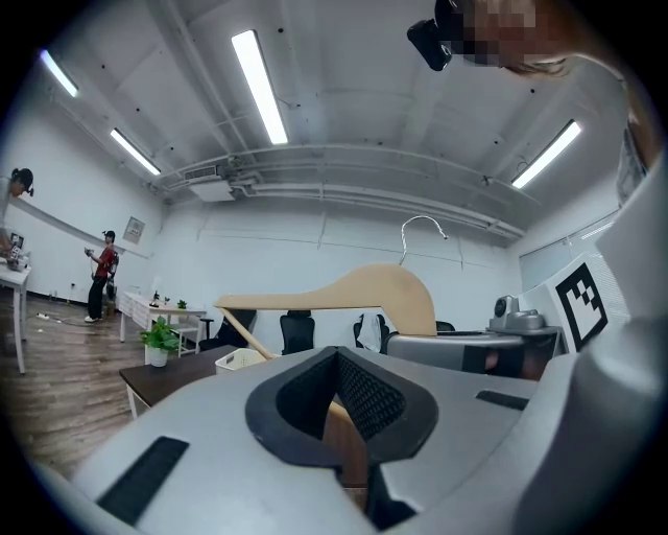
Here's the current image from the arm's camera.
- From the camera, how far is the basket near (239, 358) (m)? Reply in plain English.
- As far as I can tell, the basket near (239, 358) is 0.62 meters from the camera.
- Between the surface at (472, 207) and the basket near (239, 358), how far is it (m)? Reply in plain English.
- Measured in 3D, the distance from the basket near (239, 358) to the surface at (472, 207) is 3.89 meters.
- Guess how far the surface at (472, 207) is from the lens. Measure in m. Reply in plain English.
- The z-distance from the camera to the surface at (472, 207) is 2.33 meters.
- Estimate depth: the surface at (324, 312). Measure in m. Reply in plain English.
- The z-distance from the camera to the surface at (324, 312) is 2.24 meters.
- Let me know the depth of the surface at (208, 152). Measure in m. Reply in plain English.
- The depth of the surface at (208, 152) is 2.03 meters.
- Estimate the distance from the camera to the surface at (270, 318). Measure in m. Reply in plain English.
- The distance from the camera to the surface at (270, 318) is 2.27 meters.
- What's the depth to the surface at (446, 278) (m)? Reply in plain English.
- The depth of the surface at (446, 278) is 2.23 meters.
